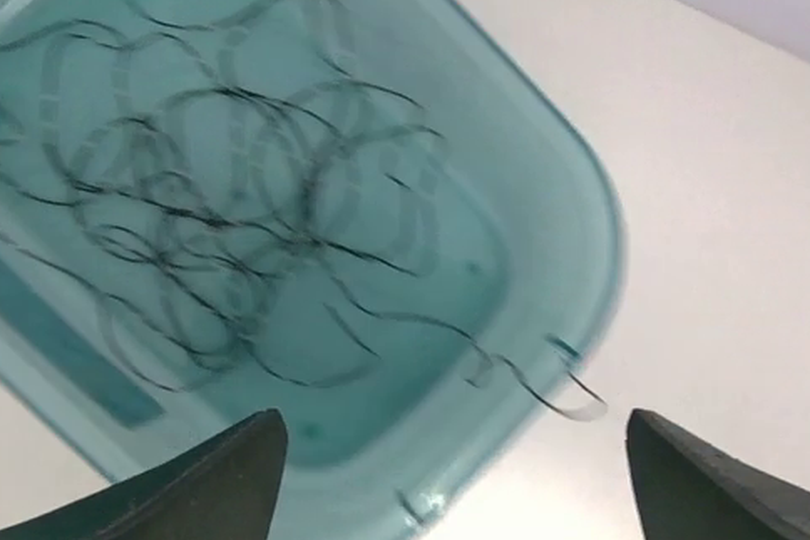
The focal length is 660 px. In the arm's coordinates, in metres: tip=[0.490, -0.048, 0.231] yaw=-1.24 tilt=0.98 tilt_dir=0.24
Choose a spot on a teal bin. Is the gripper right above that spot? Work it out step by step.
Teal bin: at (240, 176)
Going straight down, the gripper lands at: (411, 413)
Error right in the image: about -0.094 m
Error up in the image: about 0.129 m
Image right, in the arm's axes = (cos(yaw), sin(yaw)) = (cos(-1.24), sin(-1.24)) = (0.325, -0.946)
Image up, in the arm's axes = (-sin(yaw), cos(yaw)) = (0.946, 0.325)
Move = error right * image right + error up * image up = -0.094 * (0.325, -0.946) + 0.129 * (0.946, 0.325) = (0.091, 0.131) m
Goal = tip + move = (0.490, -0.048) + (0.091, 0.131) = (0.581, 0.083) m
Length of the move = sqrt(0.091^2 + 0.131^2) = 0.160 m
Lined up (within 0.02 m)? 0.160 >= 0.02, so no
